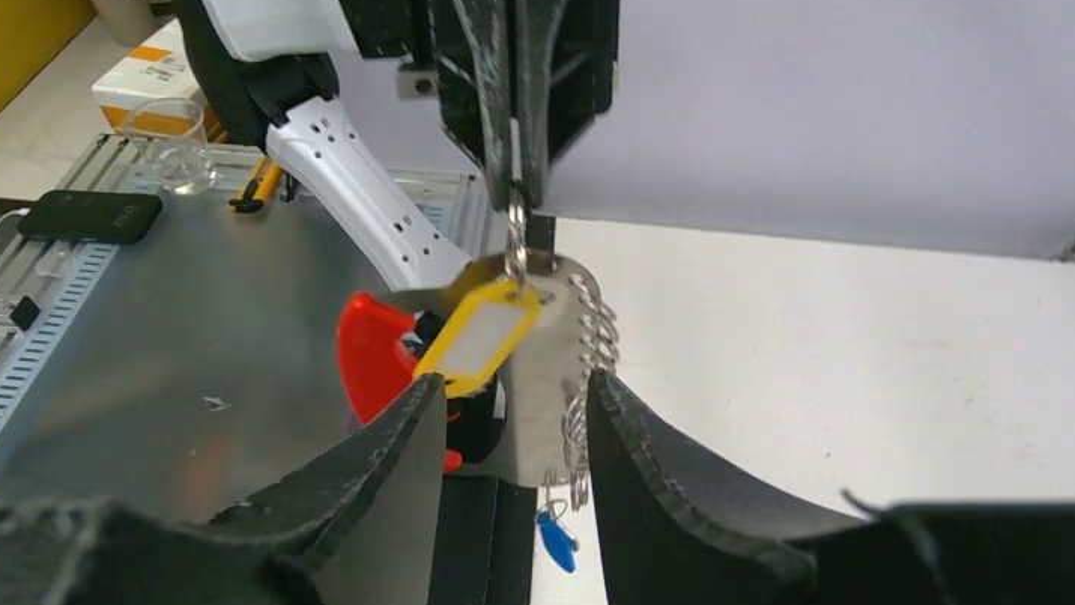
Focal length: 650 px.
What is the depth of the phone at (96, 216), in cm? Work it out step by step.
Physical size ≈ 15.2 cm
Endpoints: (28, 213), (154, 219)
Apparent size = √((154 - 28)² + (219 - 213)²) = 126 px
Depth = focal length × physical size / apparent size = 650 × 15.2 / 126 = 78.4 cm
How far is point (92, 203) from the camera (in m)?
0.76
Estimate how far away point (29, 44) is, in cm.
211.2
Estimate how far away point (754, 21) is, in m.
0.65
